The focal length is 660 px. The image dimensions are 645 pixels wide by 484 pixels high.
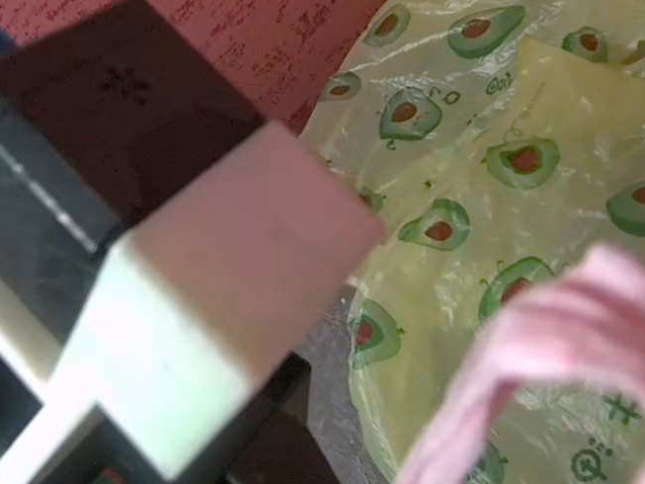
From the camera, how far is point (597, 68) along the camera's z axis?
47.6 centimetres

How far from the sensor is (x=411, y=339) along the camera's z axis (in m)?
0.47

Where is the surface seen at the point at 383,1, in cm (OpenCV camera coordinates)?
(6.4, -24.7, 72.2)

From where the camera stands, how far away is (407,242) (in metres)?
0.49

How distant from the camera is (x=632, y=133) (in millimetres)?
453

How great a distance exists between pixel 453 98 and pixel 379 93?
73mm

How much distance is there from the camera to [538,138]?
471 mm

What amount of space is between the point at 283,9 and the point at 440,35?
16.6cm

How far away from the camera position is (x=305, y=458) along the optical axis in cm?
14.1

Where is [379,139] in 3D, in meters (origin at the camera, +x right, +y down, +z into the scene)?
(0.051, -0.093, 0.639)

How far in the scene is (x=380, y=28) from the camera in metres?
0.65

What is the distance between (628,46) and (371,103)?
0.23 metres

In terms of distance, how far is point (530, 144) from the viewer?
0.47 metres

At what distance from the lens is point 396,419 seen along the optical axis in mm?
458

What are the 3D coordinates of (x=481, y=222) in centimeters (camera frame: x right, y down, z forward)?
(10.7, -1.4, 47.5)
